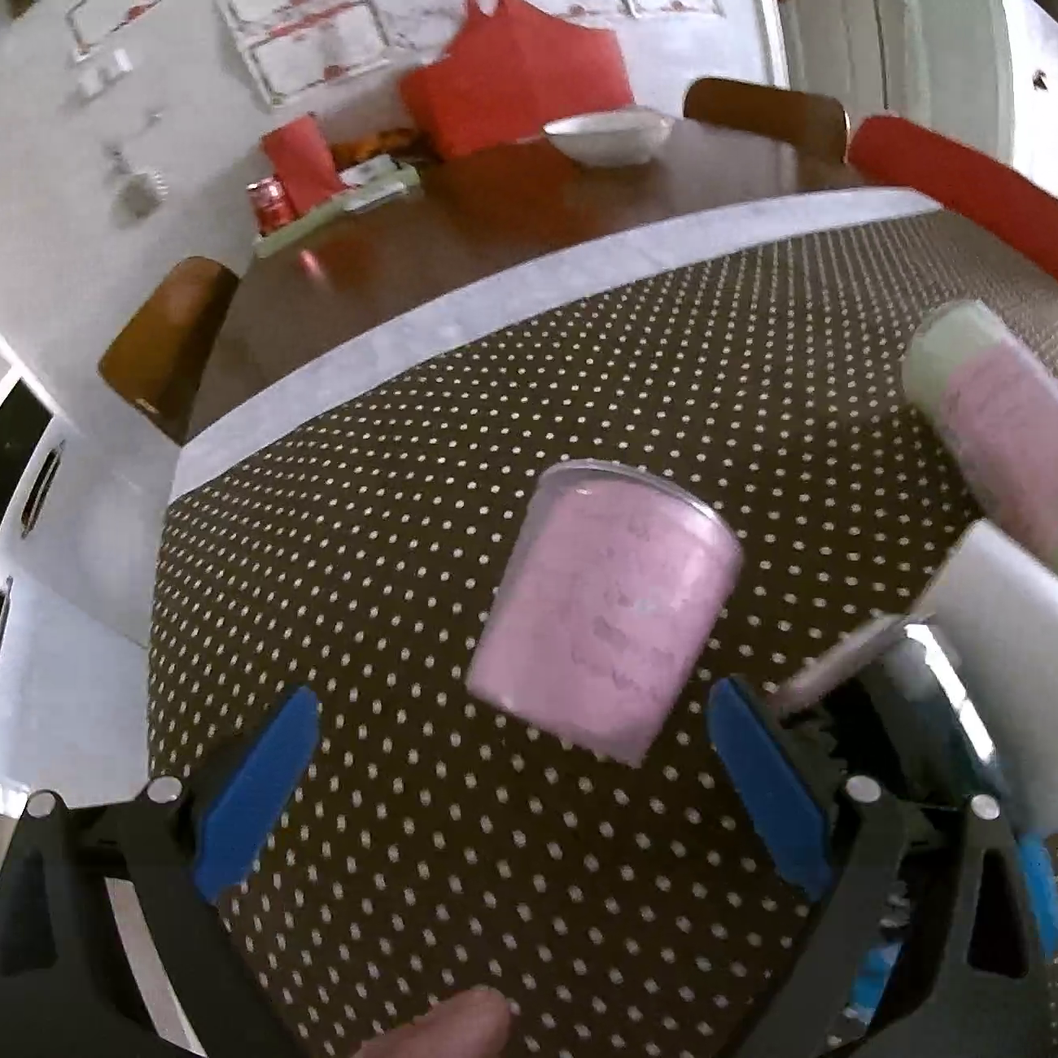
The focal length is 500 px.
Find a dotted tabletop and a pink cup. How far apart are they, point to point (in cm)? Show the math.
Dotted tabletop: pixel (426, 505), depth: about 23.0 cm
Pink cup: pixel (605, 615), depth: about 12.0 cm
Offset across the image: about 7.2 cm
Depth offset = 23.0 - 12.0 = 11.0 cm
Straight-line distance = sqrt(offset across the image^2 + depth offset^2) = sqrt(7.2^2 + 11.0^2) = 13.1 cm
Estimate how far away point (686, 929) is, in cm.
11.2
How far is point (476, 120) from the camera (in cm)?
64.8
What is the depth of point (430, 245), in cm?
43.3
